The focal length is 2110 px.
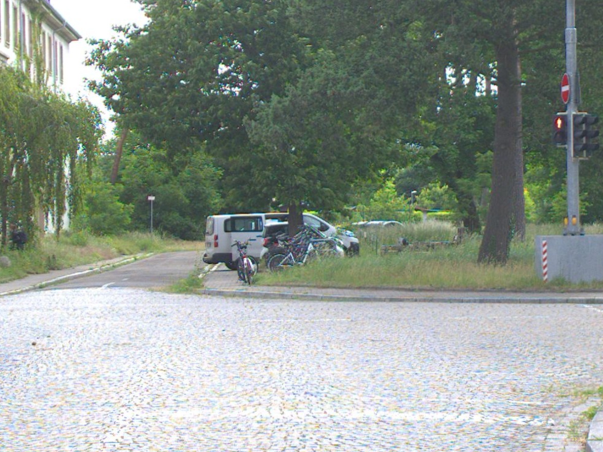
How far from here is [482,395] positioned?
1835 cm

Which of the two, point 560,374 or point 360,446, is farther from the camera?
point 560,374

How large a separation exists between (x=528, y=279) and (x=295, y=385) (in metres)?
22.8

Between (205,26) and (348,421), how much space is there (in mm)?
43934

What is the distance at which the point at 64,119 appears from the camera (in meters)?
71.7

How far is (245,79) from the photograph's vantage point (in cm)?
5938

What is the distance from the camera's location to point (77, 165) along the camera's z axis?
73.1 meters

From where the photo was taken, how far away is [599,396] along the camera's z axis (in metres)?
18.7

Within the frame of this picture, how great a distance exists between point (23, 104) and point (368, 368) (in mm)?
51598

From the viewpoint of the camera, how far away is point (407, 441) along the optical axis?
47.9 feet

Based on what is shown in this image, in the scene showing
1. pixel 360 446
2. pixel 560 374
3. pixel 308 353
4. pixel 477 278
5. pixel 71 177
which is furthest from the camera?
pixel 71 177

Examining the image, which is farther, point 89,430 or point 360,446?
point 89,430

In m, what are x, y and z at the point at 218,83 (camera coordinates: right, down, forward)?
(-2.42, -4.13, 61.56)

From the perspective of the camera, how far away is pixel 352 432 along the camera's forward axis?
15158mm

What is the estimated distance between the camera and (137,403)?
58.2 ft

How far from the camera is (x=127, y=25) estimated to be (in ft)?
203

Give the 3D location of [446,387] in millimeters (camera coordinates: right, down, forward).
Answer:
(1328, 1458, 19236)

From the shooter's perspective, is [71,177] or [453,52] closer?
[453,52]

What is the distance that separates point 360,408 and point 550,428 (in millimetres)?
1828

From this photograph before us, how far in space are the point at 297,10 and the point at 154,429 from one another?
144 feet

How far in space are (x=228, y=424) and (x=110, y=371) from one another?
5579mm

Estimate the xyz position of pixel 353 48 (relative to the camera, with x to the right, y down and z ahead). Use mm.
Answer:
(1183, -4048, 48371)

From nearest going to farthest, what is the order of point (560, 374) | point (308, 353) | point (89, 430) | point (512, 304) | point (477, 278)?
point (89, 430) → point (560, 374) → point (308, 353) → point (512, 304) → point (477, 278)
